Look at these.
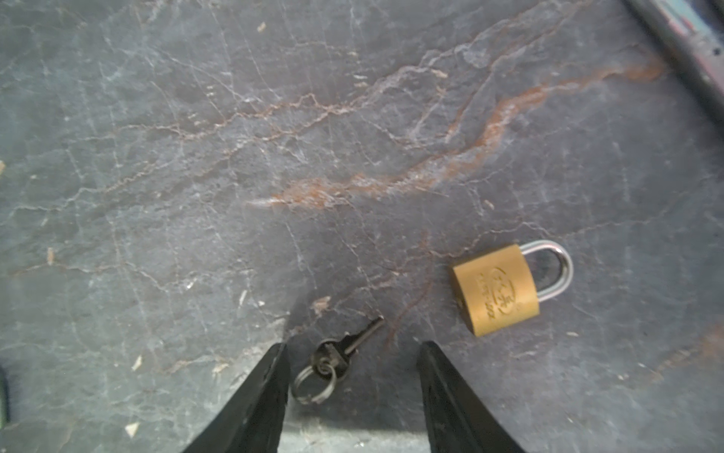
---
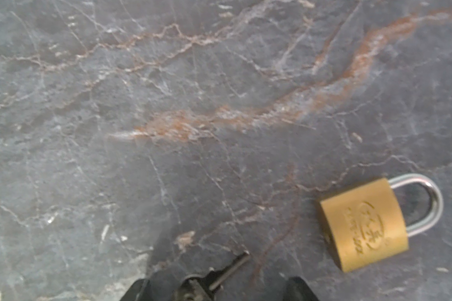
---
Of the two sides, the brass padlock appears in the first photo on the right.
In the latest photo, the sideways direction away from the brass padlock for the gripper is left.
